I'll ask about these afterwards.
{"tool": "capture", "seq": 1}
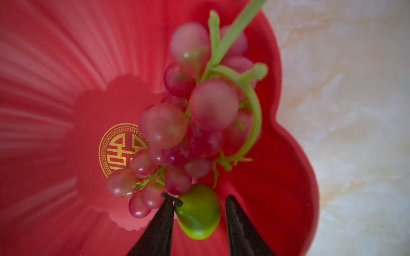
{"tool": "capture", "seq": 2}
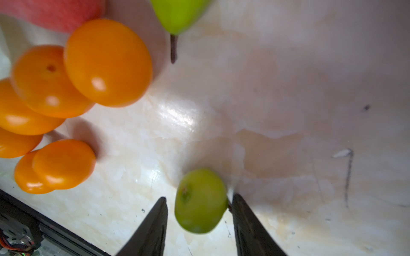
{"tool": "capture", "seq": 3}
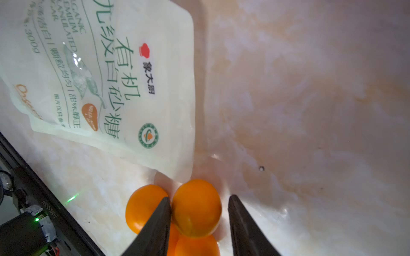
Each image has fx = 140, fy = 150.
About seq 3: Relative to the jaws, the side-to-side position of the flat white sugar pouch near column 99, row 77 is 8.4 cm to the left.
